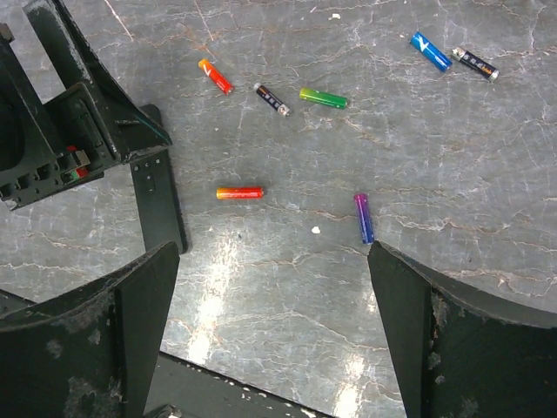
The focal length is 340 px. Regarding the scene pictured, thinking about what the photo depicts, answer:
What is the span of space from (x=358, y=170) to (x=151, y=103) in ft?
0.71

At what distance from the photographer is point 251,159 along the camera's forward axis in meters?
0.32

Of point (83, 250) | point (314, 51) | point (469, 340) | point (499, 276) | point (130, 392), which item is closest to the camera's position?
point (469, 340)

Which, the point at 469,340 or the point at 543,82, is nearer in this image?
the point at 469,340

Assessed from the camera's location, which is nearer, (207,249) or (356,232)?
(356,232)

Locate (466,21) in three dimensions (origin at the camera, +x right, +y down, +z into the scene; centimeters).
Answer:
(16.9, -16.7, 29.9)

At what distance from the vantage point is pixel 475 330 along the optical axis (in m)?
0.07

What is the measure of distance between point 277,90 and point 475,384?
11.60 inches

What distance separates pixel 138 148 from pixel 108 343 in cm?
18.0

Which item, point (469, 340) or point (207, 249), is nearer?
point (469, 340)

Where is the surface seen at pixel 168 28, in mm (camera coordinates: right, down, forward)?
(-112, -187, 348)

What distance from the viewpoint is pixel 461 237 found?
0.931 feet

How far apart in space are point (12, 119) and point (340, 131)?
0.786 ft

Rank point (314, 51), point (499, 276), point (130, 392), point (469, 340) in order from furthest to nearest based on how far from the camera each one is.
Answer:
point (314, 51) → point (499, 276) → point (130, 392) → point (469, 340)

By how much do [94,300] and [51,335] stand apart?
21mm

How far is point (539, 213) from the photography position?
0.28 meters

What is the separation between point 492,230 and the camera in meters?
0.28

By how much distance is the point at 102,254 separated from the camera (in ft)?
1.11

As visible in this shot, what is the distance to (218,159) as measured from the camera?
326 mm

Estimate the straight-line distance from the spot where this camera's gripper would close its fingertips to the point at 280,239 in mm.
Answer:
160

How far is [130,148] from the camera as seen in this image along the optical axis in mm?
234

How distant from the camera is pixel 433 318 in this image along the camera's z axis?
0.09 meters

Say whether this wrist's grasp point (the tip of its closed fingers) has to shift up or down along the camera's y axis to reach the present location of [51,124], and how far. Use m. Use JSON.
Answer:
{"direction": "up", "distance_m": 0.069}

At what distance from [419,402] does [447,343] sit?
2.9 centimetres

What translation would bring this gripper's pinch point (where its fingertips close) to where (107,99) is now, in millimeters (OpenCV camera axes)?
(-111, -92, 77)

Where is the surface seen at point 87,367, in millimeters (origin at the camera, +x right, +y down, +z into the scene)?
(-44, 37, 79)

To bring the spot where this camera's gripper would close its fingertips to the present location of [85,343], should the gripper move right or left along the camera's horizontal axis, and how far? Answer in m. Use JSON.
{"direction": "left", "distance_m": 0.042}
